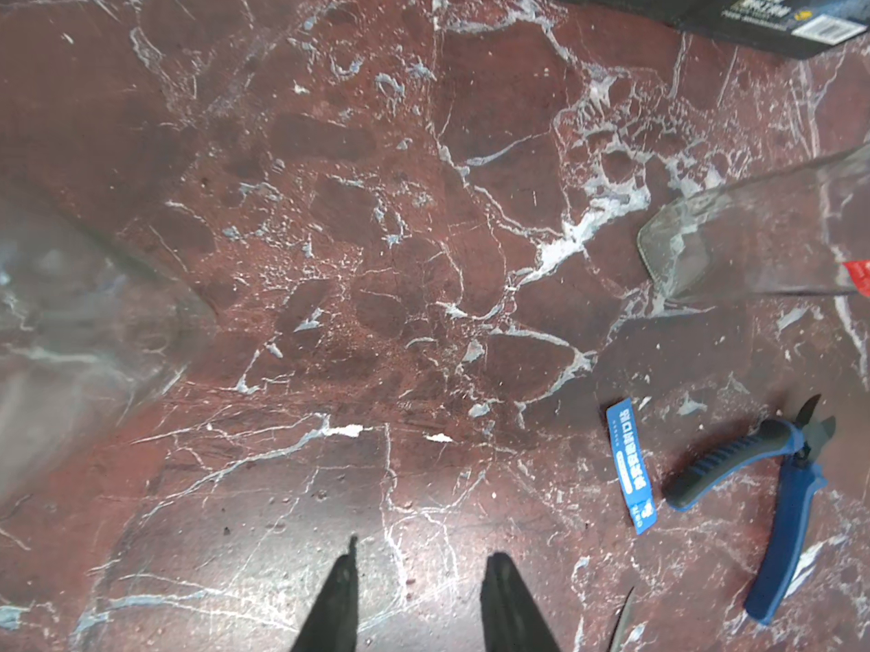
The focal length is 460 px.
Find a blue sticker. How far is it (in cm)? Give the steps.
Location: (636, 488)
Endpoints: (616, 404), (645, 529)
Size in pixels = √((645 - 616)² + (529 - 404)²) = 128 px
Real size ≈ 7.9 cm
Distance = focal length · real size / size in pixels = 460 · 7.9 / 128 = 28.4 cm
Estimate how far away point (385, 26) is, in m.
0.252
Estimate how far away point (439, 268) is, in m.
0.260
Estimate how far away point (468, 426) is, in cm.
26.4
